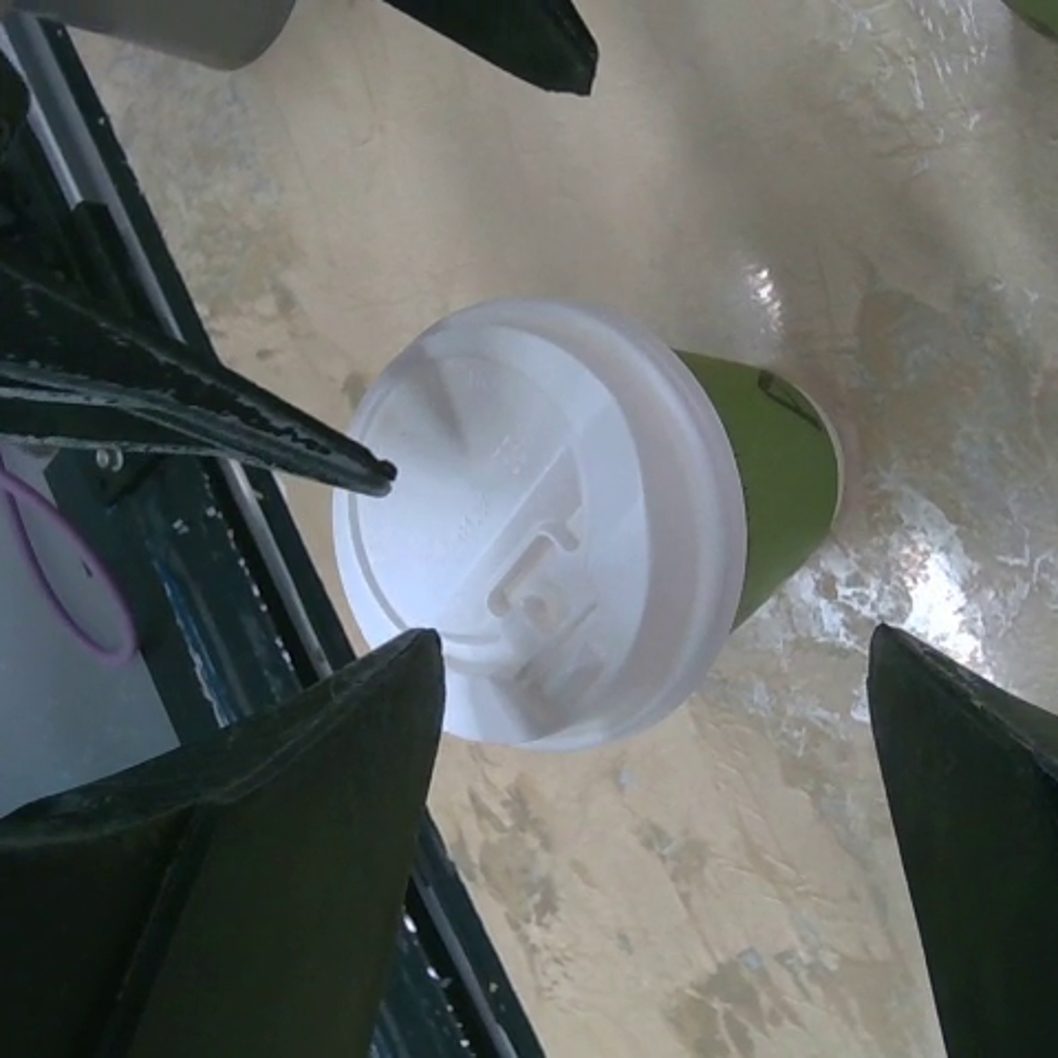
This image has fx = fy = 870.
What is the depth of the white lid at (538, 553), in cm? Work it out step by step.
Real span ~ 8.0 cm
Opposite edges: (538, 303), (538, 746)
Span in the image = 746 - 303 = 443 px
Depth = focal length * real span / span in the image = 870 * 8.0 / 443 = 15.7 cm
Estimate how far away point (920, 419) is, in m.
0.239
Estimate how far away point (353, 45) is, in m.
0.319
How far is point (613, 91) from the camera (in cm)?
26.8
